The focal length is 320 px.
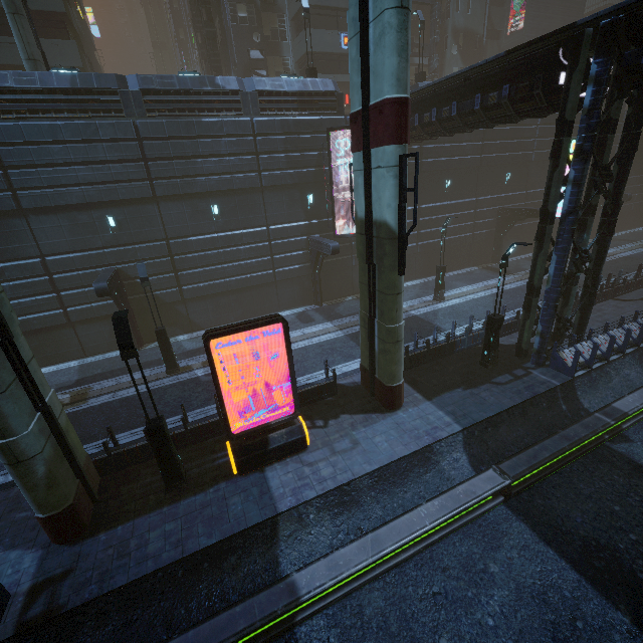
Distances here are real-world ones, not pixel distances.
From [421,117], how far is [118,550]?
2167 centimetres

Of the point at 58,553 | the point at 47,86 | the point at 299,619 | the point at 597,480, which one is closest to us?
the point at 299,619

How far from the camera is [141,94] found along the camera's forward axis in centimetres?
1623

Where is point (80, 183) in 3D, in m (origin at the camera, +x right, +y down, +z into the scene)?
(-12.07, -6.93, 16.12)

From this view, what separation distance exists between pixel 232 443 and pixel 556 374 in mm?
13441

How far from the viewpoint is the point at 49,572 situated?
8086 millimetres

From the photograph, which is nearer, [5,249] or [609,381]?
[609,381]

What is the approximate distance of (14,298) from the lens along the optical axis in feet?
55.0

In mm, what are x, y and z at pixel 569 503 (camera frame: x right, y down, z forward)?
(7456, 5490, 9680)

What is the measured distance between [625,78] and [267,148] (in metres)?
15.7

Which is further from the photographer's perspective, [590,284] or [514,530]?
[590,284]

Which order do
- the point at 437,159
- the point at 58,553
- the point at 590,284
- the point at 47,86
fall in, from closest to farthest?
the point at 58,553, the point at 590,284, the point at 47,86, the point at 437,159

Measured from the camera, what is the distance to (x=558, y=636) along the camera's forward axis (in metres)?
7.02

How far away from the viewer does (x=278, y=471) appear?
33.8 ft

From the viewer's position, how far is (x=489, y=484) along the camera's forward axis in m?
9.67

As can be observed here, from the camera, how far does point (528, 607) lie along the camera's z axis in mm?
7520

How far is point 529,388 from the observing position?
1305cm

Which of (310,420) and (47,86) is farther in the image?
(47,86)

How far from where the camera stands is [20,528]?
923 cm

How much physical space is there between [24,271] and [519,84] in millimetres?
23948

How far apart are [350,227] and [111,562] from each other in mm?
21177

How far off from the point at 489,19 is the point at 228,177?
4019 centimetres

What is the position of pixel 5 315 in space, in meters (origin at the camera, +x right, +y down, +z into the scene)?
(-7.58, -0.13, 7.71)
